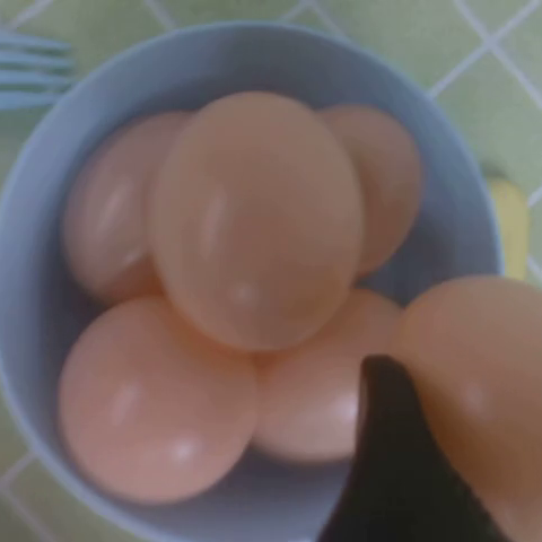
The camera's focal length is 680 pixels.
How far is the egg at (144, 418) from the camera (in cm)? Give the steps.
True size ≈ 3.8 cm
Opposite edges: (99, 484), (201, 337)
Size in pixels = √((201 - 99)² + (484 - 337)²) = 179 px
Distance = focal length · true size / size in pixels = 680 · 3.8 / 179 = 14.4 cm
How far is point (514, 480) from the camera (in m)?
0.10
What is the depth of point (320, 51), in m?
0.17
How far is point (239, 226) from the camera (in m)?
0.13
